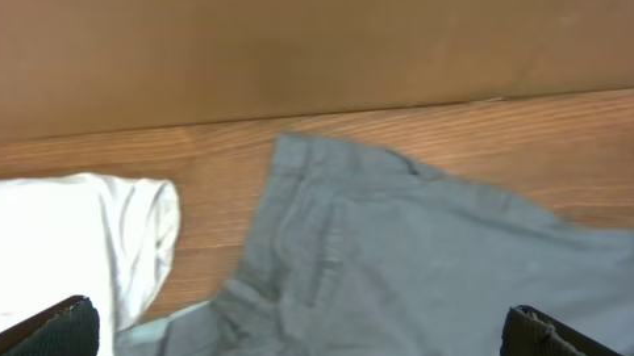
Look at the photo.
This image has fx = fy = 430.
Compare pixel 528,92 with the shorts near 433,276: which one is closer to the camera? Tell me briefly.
Should be the shorts near 433,276.
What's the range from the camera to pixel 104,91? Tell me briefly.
18.4 in.
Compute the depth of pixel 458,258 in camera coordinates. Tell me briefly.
19.8 in or so.
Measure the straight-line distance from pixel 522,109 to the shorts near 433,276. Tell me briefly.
~10.6 in
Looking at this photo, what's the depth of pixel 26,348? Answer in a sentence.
It's 2.8 in away.
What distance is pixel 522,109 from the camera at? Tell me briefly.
Approximately 23.0 in.
